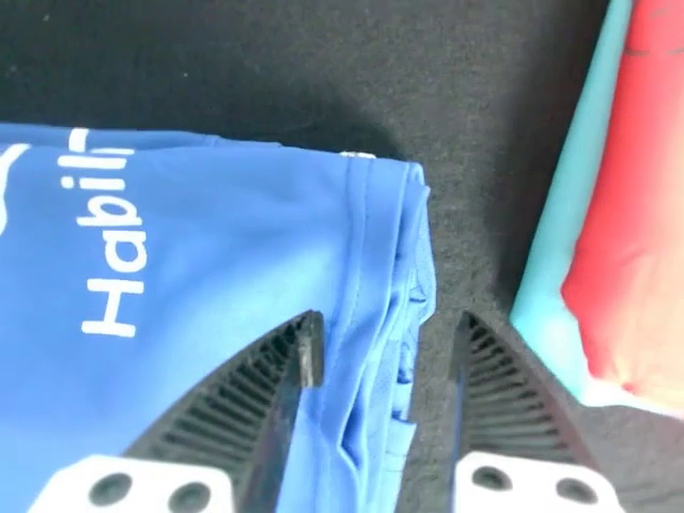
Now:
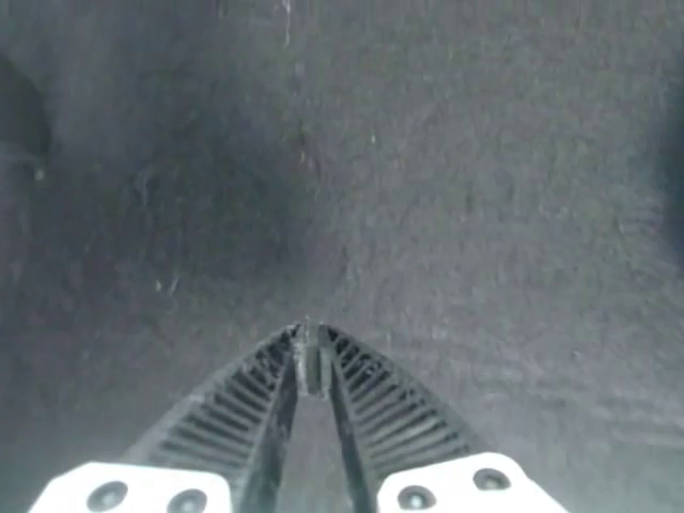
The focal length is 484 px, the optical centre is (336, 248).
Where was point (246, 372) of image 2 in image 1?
on the gripper
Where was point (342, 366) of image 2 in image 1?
on the gripper
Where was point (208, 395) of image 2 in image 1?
on the gripper
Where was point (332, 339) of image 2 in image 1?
on the gripper
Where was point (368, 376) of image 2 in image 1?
on the gripper
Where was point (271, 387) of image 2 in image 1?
on the gripper
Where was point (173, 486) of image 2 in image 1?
on the gripper
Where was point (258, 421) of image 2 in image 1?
on the gripper
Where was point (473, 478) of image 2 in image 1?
on the gripper
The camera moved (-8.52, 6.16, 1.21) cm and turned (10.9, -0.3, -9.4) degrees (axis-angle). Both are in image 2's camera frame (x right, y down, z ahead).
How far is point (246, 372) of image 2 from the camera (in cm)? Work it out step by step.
Match in image 1: it moves with the camera, so can't triangulate
Estimated depth ≈ 10.6 cm
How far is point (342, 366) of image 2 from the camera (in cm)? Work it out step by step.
Match in image 1: it moves with the camera, so can't triangulate
Estimated depth ≈ 10.9 cm
